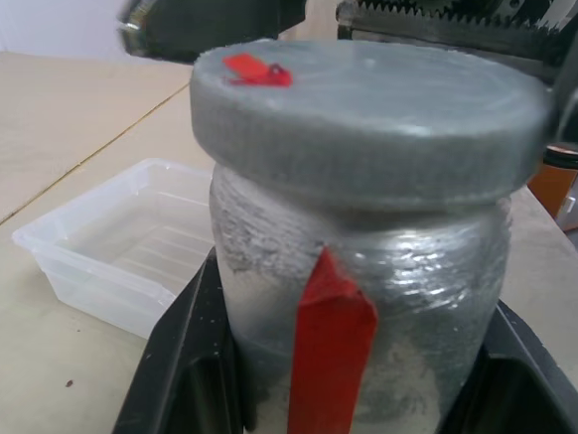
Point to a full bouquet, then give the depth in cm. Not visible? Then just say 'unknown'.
unknown
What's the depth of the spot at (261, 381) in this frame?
6.1 cm.
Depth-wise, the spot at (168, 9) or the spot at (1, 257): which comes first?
That would be the spot at (168, 9).
